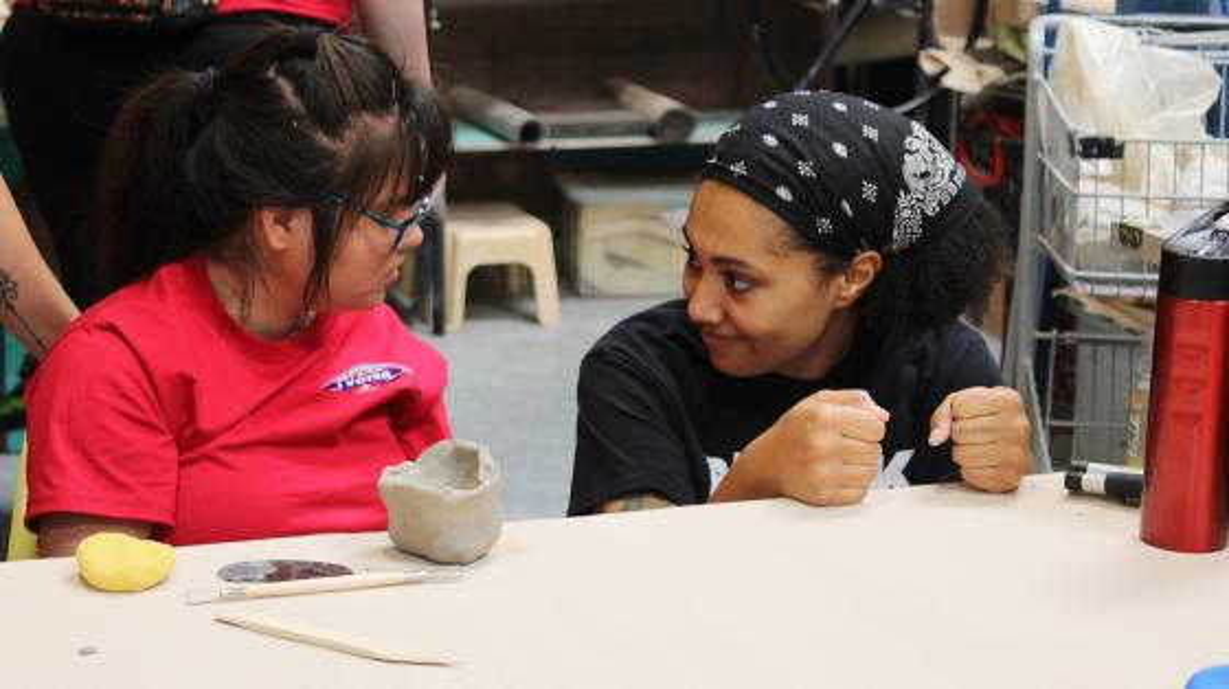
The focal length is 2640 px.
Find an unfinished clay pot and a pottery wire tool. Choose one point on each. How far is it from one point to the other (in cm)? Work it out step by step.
Unfinished clay pot: at (444, 503), depth ≈ 195.4 cm
Pottery wire tool: at (314, 586), depth ≈ 191.8 cm
Gap across the image ≈ 10.9 cm
Depth gap = 195.4 - 191.8 = 3.6 cm
Straight-line distance = √(gap across the image² + depth gap²) = √(10.9² + 3.6²) = 11.5 cm
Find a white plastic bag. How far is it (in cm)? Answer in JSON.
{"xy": [1135, 99], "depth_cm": 330.8}
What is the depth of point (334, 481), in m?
2.352
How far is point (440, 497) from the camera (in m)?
1.956
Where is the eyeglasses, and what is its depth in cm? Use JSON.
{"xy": [387, 220], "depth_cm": 237.6}
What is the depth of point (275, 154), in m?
2.326
